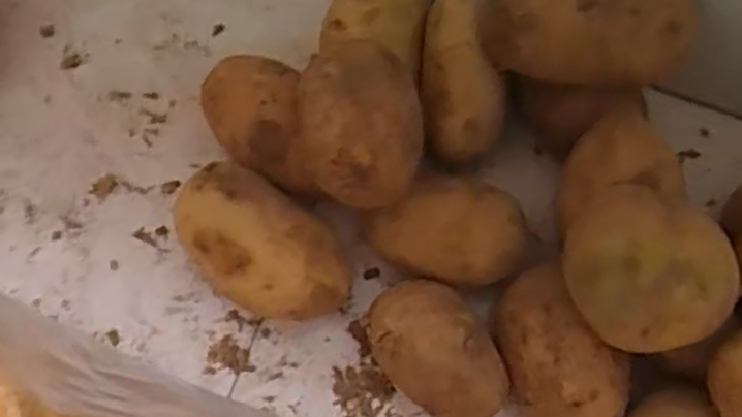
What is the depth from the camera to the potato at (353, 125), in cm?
51.0
